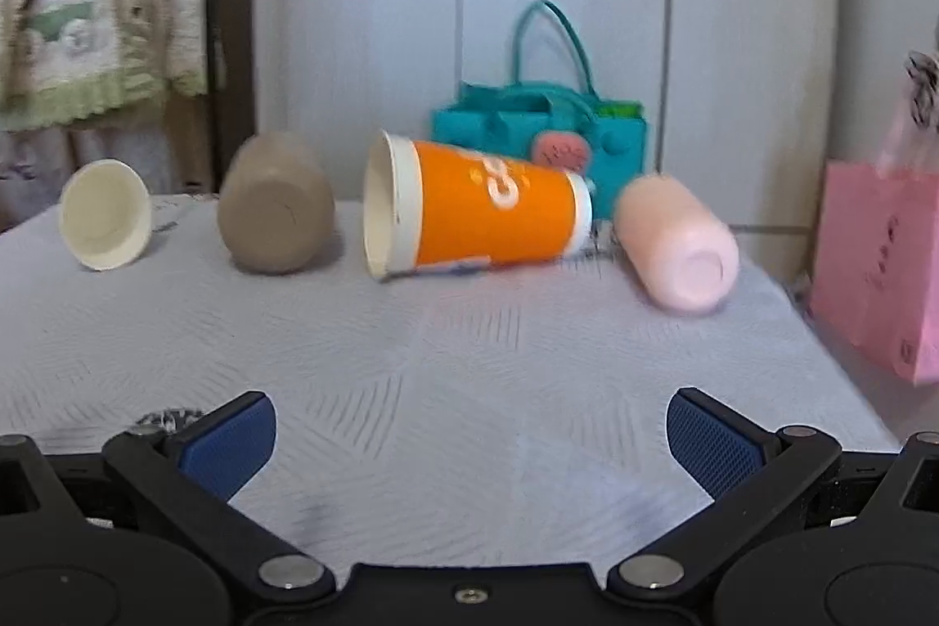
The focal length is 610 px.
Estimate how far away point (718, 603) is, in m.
0.049
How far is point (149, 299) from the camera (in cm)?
32.6
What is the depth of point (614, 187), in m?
0.833
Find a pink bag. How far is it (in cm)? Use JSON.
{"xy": [891, 246], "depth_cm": 69.7}
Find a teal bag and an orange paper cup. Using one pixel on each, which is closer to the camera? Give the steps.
Teal bag: at (527, 121), depth ≈ 79.2 cm
Orange paper cup: at (441, 206), depth ≈ 34.1 cm
Compare the depths: 34.1 < 79.2
Closer to the camera: orange paper cup
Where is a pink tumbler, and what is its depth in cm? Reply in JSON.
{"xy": [681, 250], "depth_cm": 31.9}
